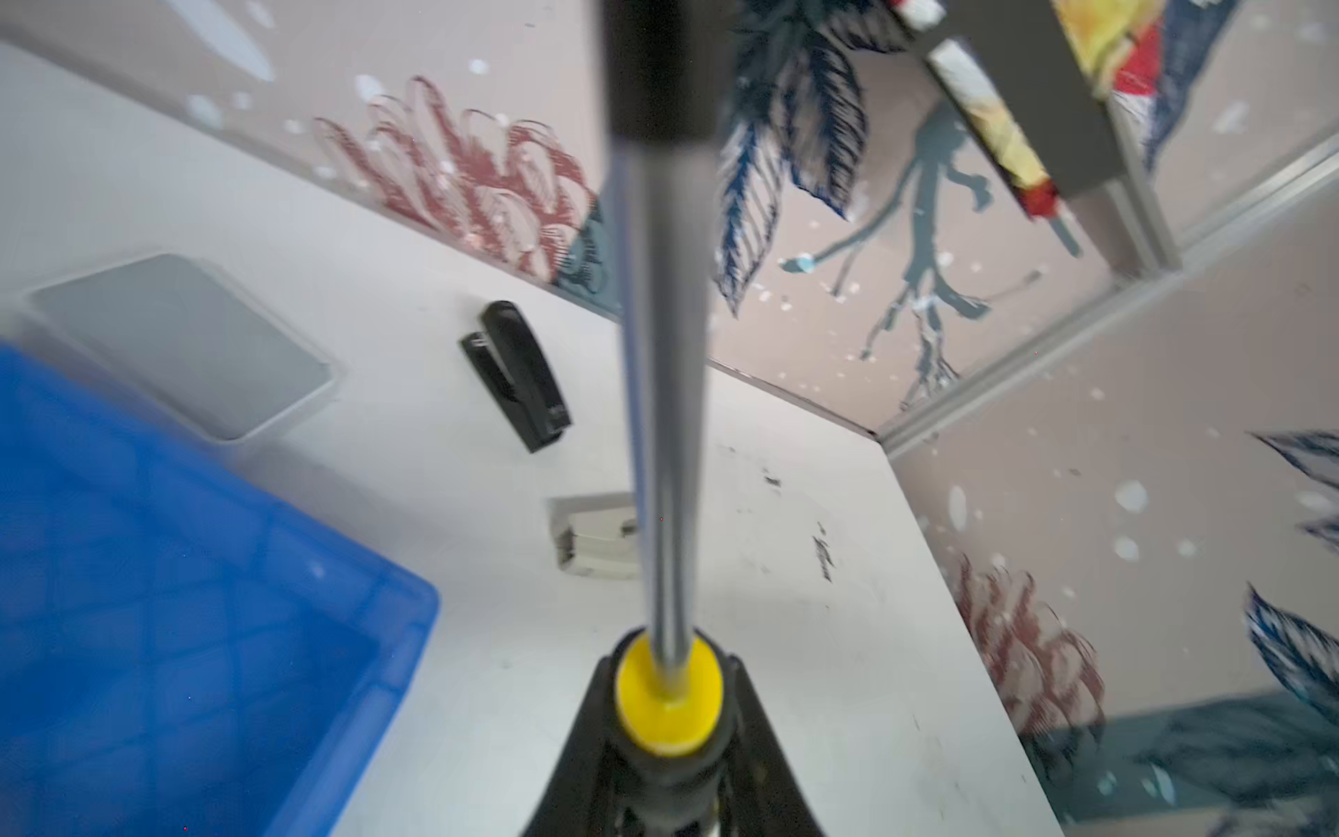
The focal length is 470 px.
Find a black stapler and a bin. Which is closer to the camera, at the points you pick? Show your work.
Black stapler: at (521, 376), depth ≈ 33.5 cm
Bin: at (180, 580), depth ≈ 19.7 cm
Comparison: 19.7 < 33.5
Closer: bin
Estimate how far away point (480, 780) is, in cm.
22.8
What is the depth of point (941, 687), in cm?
52.0
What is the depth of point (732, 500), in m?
0.469
